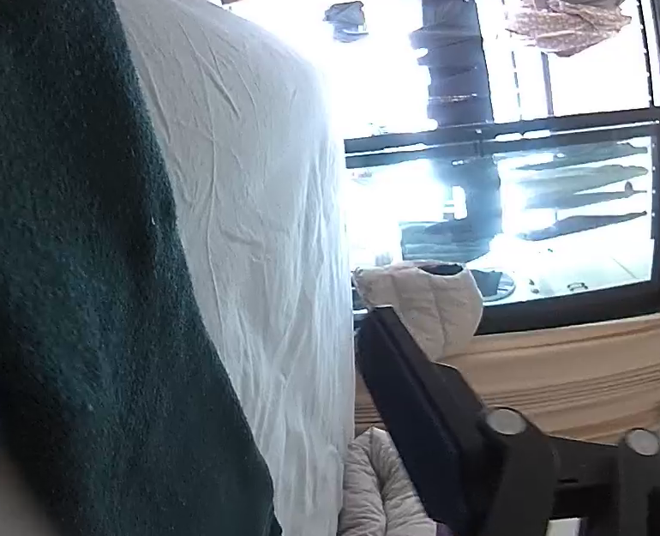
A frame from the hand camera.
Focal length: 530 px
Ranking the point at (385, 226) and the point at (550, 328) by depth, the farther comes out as the point at (385, 226).
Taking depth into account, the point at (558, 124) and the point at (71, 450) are 3.07 metres apart.
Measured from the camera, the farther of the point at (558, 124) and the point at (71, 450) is the point at (558, 124).
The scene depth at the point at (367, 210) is 3.10 metres.
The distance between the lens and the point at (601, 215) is 2.99 metres.
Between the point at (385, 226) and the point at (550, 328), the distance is 1.14 metres.
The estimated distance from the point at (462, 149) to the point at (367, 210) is 0.66 metres.
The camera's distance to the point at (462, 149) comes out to 2.85 metres.
